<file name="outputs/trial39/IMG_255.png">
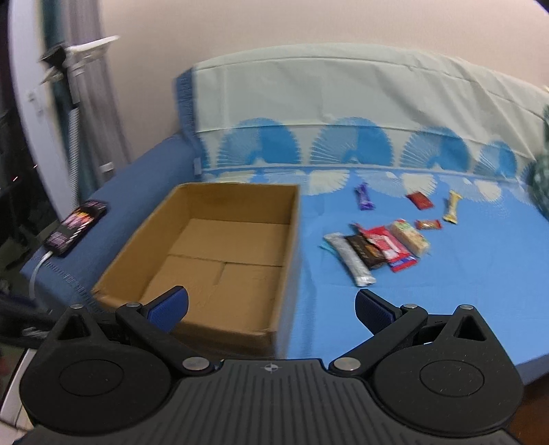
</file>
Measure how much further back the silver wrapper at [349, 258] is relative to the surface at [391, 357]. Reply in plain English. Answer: My estimate is 43.0 centimeters.
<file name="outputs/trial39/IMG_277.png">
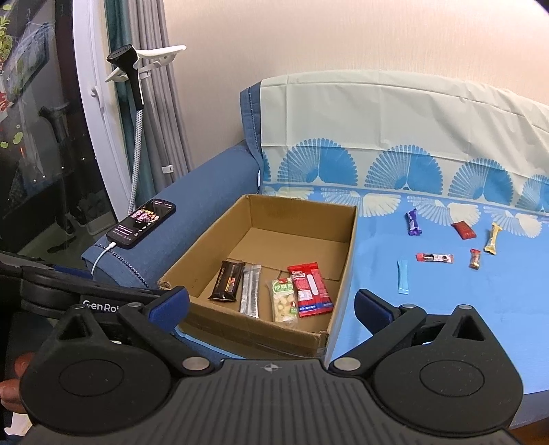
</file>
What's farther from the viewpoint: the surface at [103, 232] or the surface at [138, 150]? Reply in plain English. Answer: The surface at [103, 232] is the farther one.
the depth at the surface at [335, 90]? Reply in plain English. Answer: It's about 70.4 centimeters away.
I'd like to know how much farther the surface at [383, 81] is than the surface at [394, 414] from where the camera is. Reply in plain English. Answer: Roughly 60.6 centimeters.
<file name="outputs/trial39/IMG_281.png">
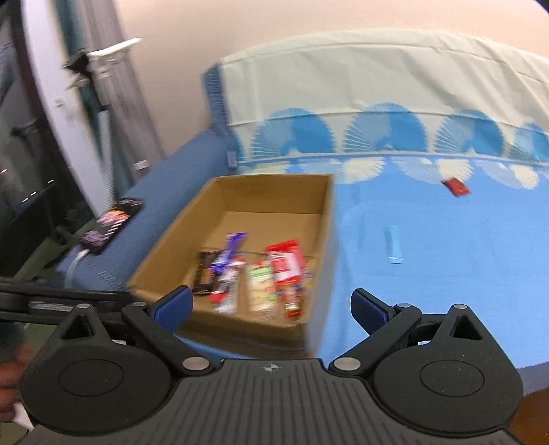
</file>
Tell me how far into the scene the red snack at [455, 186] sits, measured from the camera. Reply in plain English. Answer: About 55.1 centimeters.
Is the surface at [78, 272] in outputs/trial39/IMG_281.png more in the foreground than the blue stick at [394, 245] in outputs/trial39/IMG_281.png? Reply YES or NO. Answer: YES
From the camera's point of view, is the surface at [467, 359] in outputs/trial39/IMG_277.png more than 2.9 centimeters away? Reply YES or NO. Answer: YES
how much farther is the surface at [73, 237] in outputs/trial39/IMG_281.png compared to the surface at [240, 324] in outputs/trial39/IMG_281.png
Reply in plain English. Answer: The gap is 88.0 centimeters.
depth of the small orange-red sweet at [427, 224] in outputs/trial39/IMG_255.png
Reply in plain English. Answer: Maybe 54.9 centimeters.
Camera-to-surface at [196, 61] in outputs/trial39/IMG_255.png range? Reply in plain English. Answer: The depth is 77.8 centimeters.
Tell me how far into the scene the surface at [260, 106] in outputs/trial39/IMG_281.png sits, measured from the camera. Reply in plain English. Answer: Roughly 72.7 centimeters from the viewpoint.
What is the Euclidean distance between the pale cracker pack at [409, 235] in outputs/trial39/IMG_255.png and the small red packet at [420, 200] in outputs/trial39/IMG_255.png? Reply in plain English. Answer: Best guess: 19.2 centimeters.
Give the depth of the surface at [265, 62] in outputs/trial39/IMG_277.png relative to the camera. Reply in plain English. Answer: Roughly 84.5 centimeters.
